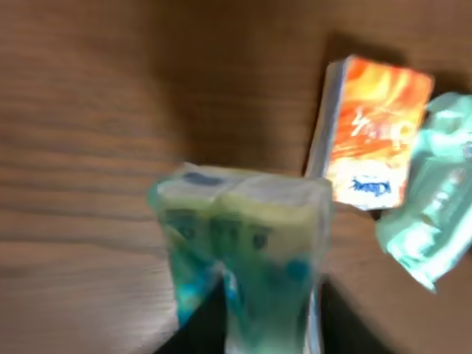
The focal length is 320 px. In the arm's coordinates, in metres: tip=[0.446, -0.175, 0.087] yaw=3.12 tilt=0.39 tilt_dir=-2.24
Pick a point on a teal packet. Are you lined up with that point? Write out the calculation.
Teal packet: pixel (463, 156)
Where the gripper would land: (267, 291)
Gap right in the image ≈ 0.127 m
Gap up in the image ≈ 0.035 m
Image right, in the arm's axes = (cos(yaw), sin(yaw)) = (cos(3.12), sin(3.12)) = (-1.000, 0.022)
Image up, in the arm's axes = (-sin(yaw), cos(yaw)) = (-0.022, -1.000)
Move = gap right · image right + gap up · image up = 0.127 · (-1.000, 0.022) + 0.035 · (-0.022, -1.000) = (-0.128, -0.032) m
New position = tip + move = (0.446, -0.175) + (-0.128, -0.032) = (0.318, -0.207) m
Distance to move = √((-0.128)² + (-0.032)²) = 0.132 m
Lined up (within 0.02 m)? 0.132 ≥ 0.02, so no
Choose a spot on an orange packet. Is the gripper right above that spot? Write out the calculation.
Orange packet: pixel (376, 94)
Where the gripper would land: (267, 291)
Gap right in the image ≈ 0.071 m
Gap up in the image ≈ 0.067 m
Image right, in the arm's axes = (cos(yaw), sin(yaw)) = (cos(3.12), sin(3.12)) = (-1.000, 0.022)
Image up, in the arm's axes = (-sin(yaw), cos(yaw)) = (-0.022, -1.000)
Move = gap right · image right + gap up · image up = 0.071 · (-1.000, 0.022) + 0.067 · (-0.022, -1.000) = (-0.072, -0.065) m
New position = tip + move = (0.446, -0.175) + (-0.072, -0.065) = (0.374, -0.240) m
Distance to move = √((-0.072)² + (-0.065)²) = 0.097 m
Lined up (within 0.02 m)? 0.097 ≥ 0.02, so no
